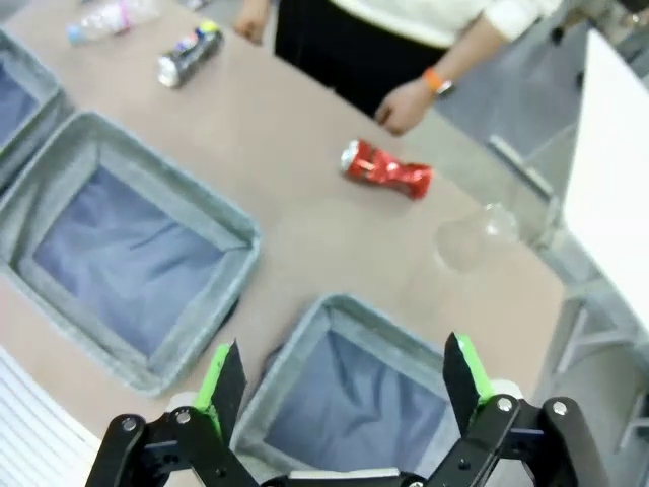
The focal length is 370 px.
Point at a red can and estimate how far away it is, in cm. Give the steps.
Pixel: (366, 162)
Opposite edges: (342, 152), (428, 187)
Apparent size = √((428 − 342)² + (187 − 152)²) = 93 px
True size ≈ 12.9 cm
Distance from the camera = focal length × true size ÷ apparent size = 370 × 12.9 ÷ 93 = 51.3 cm
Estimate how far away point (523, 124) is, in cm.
187.5
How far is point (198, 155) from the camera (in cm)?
47.4
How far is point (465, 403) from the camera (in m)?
0.109
